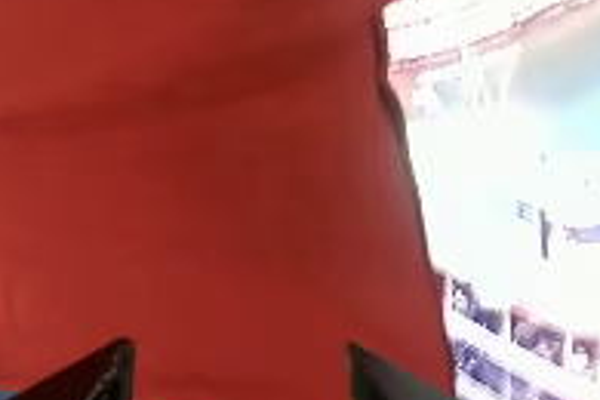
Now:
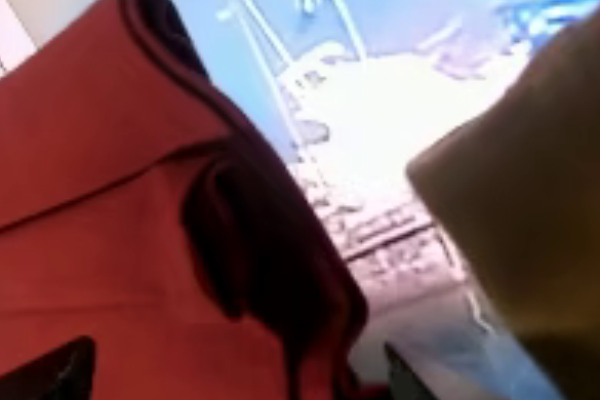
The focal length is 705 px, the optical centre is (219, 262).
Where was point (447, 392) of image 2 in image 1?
on the gripper
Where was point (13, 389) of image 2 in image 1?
on the gripper
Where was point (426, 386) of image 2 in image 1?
on the gripper
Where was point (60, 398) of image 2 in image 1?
on the gripper
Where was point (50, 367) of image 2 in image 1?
on the gripper
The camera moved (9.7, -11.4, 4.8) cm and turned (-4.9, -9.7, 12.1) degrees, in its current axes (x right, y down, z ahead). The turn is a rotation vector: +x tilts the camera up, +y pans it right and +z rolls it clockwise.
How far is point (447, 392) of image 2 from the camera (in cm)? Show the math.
Same point in image 1: it moves with the camera, so can't triangulate
Depth ≈ 13.5 cm
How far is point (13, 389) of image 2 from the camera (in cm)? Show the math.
Same point in image 1: it moves with the camera, so can't triangulate
Depth ≈ 12.8 cm
